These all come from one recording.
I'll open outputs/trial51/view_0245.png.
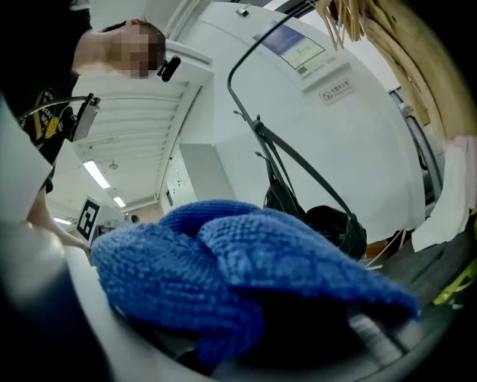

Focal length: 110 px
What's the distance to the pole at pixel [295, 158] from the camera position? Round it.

0.40 meters.

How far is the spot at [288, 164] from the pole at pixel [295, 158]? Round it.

0.47 meters.

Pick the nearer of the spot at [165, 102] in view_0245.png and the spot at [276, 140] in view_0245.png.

The spot at [276, 140] in view_0245.png.

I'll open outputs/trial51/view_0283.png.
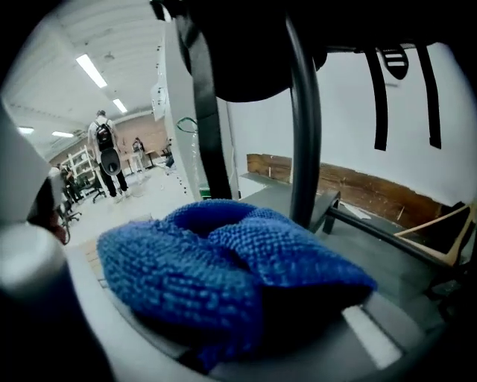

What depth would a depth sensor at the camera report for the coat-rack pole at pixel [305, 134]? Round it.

0.08 meters.

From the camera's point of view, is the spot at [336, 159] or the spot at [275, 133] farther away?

The spot at [275, 133].

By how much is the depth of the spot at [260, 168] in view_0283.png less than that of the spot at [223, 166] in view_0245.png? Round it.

0.55 meters.

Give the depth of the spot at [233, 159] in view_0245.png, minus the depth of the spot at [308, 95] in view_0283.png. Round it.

1.13 meters.

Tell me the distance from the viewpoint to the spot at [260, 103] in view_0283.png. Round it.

0.56 meters.

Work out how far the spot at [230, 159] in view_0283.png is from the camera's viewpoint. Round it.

0.94 meters.

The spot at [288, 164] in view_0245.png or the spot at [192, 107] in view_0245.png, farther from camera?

The spot at [192, 107] in view_0245.png.

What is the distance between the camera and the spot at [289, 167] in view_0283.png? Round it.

0.58 meters.

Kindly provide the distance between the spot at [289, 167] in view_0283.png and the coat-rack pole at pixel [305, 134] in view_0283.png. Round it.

0.55 meters.

